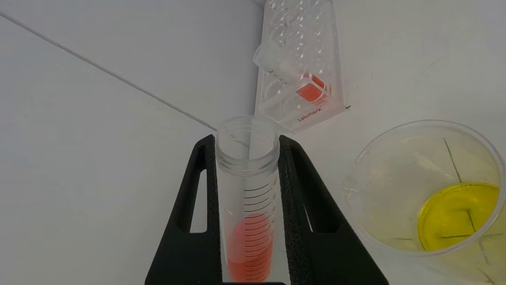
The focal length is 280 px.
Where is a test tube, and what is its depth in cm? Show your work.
Location: (272, 59)
Edges: (258, 47), (325, 100)
Size in pixels = sqrt((325 - 258)^2 + (100 - 47)^2) = 85 px
Physical size: about 10.5 cm
Depth = focal length * physical size / size in pixels = 280 * 10.5 / 85 = 34.6 cm
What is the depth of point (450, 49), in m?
0.29
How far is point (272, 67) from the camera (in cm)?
32.7
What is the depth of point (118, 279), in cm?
31.0
